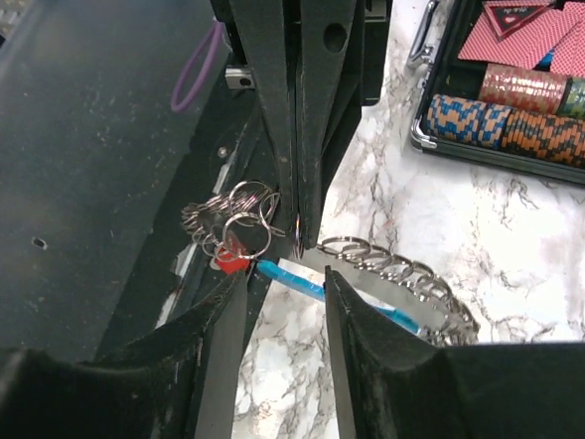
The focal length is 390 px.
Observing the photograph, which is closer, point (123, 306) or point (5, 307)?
point (123, 306)

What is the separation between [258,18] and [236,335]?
107 mm

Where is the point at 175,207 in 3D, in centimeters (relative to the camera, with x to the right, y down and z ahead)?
(-13.1, -1.4, 43.9)

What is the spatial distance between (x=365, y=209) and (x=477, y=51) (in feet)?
0.648

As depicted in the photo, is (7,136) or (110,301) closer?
(110,301)

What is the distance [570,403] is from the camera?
0.030m

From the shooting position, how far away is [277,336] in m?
0.366

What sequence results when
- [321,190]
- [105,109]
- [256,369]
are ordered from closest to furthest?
[321,190] → [256,369] → [105,109]

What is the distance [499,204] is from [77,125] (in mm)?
512

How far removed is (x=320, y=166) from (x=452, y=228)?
25.3cm

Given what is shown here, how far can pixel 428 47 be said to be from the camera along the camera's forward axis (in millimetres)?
398

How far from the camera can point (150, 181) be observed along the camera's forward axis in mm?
458

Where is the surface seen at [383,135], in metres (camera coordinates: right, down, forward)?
(0.097, -0.089, 0.412)

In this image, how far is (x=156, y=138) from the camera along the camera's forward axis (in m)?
0.478

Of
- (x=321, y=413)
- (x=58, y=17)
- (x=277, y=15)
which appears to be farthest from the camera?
(x=58, y=17)

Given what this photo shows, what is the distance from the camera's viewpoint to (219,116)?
46.6cm

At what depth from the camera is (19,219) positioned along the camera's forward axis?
484 millimetres

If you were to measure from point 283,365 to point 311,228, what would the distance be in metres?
0.235

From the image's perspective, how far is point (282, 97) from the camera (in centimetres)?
14.5

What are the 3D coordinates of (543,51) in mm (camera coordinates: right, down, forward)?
(238, -160, 364)

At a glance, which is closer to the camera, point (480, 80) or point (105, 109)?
point (480, 80)

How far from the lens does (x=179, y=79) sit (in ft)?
1.639

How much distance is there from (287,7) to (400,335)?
11.3 cm
